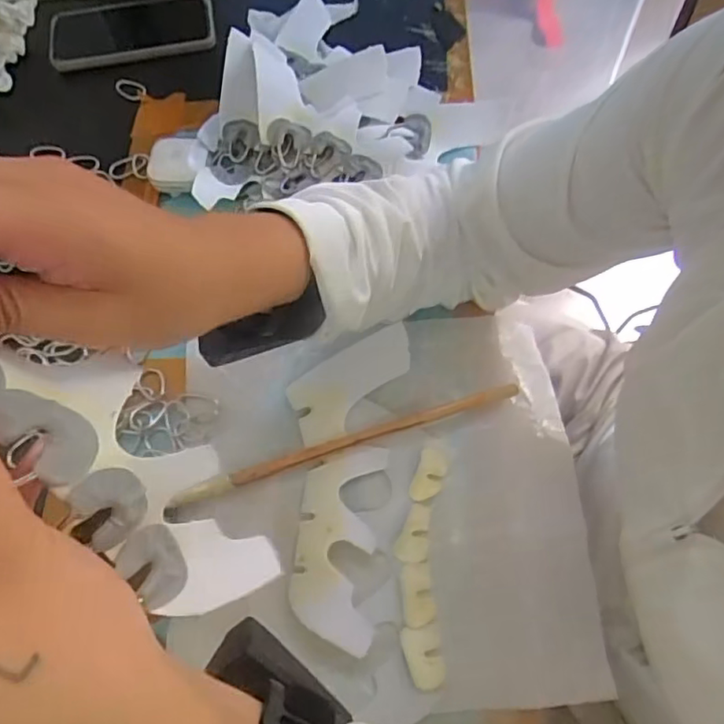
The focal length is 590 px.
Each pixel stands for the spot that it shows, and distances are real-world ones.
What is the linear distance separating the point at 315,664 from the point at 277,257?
0.791 ft

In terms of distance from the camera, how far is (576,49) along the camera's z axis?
113.7cm

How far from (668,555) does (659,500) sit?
2.6 centimetres

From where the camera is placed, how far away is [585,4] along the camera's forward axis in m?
1.06

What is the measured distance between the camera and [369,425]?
41.2cm

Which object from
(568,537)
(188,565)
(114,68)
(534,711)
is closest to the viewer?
(188,565)

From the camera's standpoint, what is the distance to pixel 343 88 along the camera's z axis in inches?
20.20

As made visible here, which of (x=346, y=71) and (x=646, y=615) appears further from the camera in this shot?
(x=346, y=71)

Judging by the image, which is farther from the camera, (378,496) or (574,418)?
(574,418)

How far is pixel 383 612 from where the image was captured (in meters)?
0.36

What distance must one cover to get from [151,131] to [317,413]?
14.03 inches

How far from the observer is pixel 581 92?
4.002 feet

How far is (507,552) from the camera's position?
1.231 feet

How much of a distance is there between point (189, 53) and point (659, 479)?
0.58 meters

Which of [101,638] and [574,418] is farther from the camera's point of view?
[574,418]

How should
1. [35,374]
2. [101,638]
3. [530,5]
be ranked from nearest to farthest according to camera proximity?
[101,638]
[35,374]
[530,5]

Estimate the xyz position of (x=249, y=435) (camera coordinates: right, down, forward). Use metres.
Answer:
(-0.081, 0.053, 0.424)

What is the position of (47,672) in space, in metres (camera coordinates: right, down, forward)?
(-0.081, 0.080, 0.152)

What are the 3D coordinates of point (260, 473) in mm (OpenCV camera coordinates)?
(-68, 75, 398)

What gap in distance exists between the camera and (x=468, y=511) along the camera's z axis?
0.39m

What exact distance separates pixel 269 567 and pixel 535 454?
0.699 ft

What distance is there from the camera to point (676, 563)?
276mm

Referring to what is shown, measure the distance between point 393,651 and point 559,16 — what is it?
112.3cm
